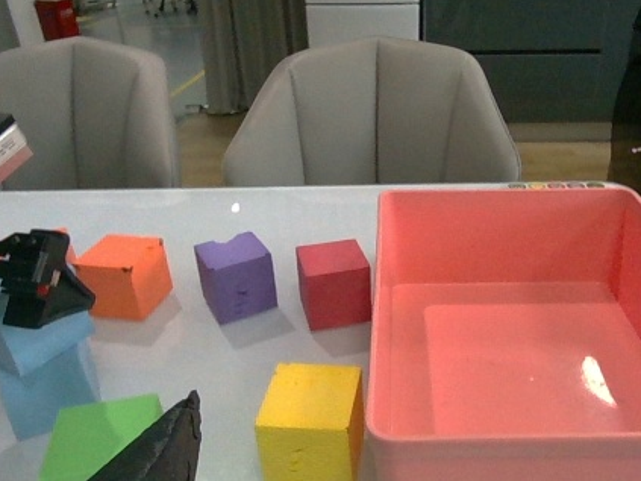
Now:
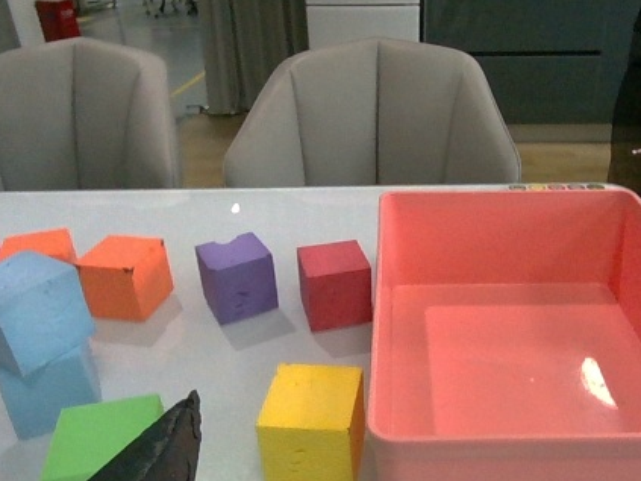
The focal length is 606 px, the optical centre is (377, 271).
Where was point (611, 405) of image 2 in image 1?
[611, 404]
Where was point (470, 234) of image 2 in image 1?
[470, 233]
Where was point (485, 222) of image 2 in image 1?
[485, 221]
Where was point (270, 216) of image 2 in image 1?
[269, 215]
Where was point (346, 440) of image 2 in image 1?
[345, 440]
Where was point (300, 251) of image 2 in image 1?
[299, 250]
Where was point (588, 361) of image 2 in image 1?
[588, 360]
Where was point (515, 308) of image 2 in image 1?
[515, 307]
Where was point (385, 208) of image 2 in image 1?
[384, 207]
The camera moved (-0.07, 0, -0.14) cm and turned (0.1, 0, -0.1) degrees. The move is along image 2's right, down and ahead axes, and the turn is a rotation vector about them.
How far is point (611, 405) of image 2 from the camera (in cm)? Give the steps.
In image 1: (611, 404)
Lens distortion: small
Corrected for the turn = (611, 404) rotated by (-0.1, 0, 0.1) degrees = (611, 406)
Shift in y = 406 − 405 = 1 px, too small to triangulate
Depth by eye ≈ 47.0 cm
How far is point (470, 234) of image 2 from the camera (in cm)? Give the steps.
In image 1: (470, 233)
Lens distortion: small
Corrected for the turn = (470, 233) rotated by (-0.1, 0, 0.1) degrees = (470, 234)
Shift in x = 470 − 470 = 0 px, too small to triangulate
Depth by eye ≈ 60.0 cm
